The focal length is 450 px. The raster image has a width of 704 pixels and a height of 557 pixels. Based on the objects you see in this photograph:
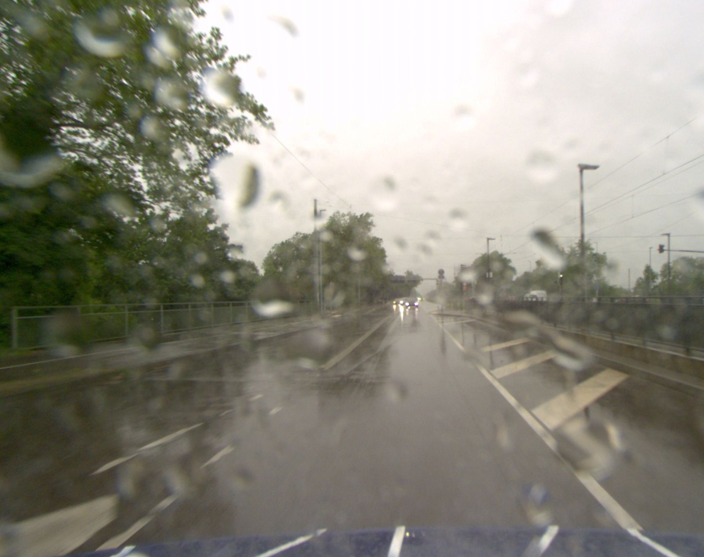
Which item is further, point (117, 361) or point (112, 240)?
point (112, 240)

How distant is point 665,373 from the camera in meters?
7.18

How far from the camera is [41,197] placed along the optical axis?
14.4m

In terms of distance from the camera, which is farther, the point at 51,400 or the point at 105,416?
the point at 51,400

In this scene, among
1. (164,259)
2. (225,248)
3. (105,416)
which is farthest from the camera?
(225,248)

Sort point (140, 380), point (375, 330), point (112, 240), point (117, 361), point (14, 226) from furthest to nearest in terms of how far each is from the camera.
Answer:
point (375, 330), point (112, 240), point (14, 226), point (117, 361), point (140, 380)

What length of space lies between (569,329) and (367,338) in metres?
8.01

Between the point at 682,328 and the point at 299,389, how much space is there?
267 inches

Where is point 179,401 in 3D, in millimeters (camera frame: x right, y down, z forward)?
(-2933, 2150, 8187)

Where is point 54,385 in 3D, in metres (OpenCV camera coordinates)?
(-5.80, 2.14, 9.61)

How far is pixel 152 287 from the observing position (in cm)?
4037

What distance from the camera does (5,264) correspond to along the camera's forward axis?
45.6 feet

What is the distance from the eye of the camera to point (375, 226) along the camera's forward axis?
60428 millimetres

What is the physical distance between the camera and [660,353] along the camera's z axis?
7.96 m

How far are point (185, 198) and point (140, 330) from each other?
6069mm

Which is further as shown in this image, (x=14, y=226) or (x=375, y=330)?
(x=375, y=330)

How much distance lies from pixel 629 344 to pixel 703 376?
2.79 m

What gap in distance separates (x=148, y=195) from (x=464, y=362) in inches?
563

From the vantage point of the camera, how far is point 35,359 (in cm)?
1329

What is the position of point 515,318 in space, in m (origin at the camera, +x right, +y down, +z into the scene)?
(7.42, 1.78, 19.37)

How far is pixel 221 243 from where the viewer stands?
137 feet

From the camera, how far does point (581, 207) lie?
1203 cm

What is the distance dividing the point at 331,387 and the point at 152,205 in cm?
1323
